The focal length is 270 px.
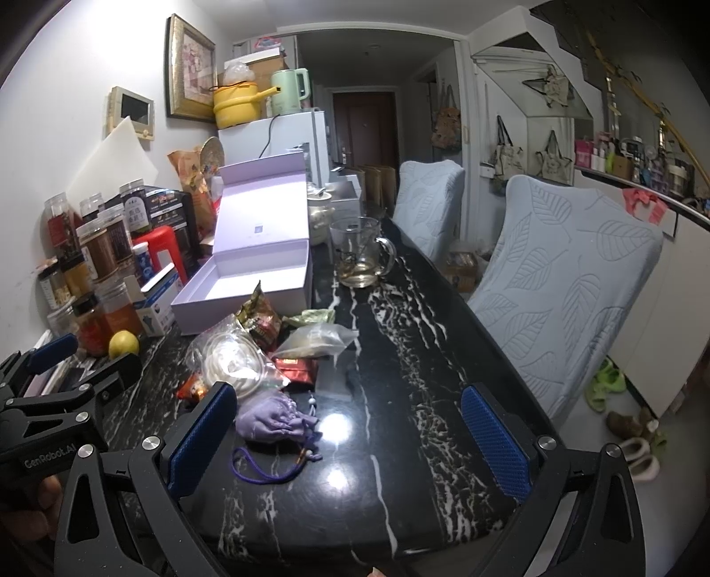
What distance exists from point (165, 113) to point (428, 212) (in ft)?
3.380

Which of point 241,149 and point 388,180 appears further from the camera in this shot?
point 388,180

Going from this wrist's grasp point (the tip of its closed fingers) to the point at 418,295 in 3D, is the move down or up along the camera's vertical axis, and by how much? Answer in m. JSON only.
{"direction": "up", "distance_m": 0.049}

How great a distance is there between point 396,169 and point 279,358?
4012 millimetres

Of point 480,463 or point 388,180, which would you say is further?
point 388,180

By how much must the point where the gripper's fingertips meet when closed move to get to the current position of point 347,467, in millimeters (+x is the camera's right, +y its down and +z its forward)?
(-3, 104, 75)

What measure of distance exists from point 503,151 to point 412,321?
80.30 inches

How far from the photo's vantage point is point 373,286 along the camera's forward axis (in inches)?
18.99

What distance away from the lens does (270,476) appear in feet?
0.625

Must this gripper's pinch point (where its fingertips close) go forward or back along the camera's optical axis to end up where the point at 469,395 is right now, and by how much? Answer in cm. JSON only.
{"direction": "back", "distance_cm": 2.9}

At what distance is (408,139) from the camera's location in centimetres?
326.7

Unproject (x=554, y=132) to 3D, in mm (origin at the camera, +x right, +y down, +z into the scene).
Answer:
(1825, -1524, 1555)

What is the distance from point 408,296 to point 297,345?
21.7 cm

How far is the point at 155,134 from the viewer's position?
0.621 m

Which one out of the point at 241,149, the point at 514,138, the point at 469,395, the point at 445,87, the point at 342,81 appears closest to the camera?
the point at 469,395

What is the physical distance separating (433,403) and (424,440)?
46 mm

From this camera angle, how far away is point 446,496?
0.169 metres

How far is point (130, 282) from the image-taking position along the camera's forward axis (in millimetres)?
336

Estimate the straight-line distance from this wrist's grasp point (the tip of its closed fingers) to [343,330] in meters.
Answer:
0.189

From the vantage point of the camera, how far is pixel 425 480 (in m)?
0.185

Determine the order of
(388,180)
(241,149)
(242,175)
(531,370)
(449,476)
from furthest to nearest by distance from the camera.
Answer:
1. (388,180)
2. (241,149)
3. (242,175)
4. (531,370)
5. (449,476)

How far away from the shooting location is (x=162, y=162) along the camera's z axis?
70.1 centimetres

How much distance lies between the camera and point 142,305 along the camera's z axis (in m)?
0.357

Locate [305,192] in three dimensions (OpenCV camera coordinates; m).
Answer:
(-0.104, -0.259, 0.601)

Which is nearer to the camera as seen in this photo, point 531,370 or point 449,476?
point 449,476

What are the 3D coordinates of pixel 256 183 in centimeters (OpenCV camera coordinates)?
(-23.5, -30.3, 61.9)

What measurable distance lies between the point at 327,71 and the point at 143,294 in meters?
3.291
